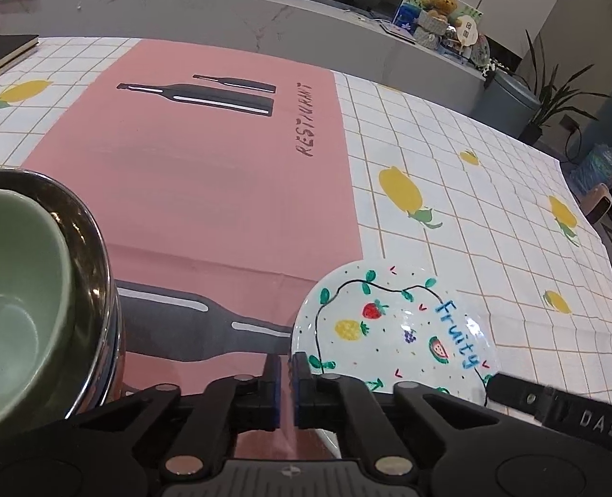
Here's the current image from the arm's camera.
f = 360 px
Prompt: Find a steel bowl. Give the pixel, then the depth in centimeters.
Response: 91,262, 10.0 cm

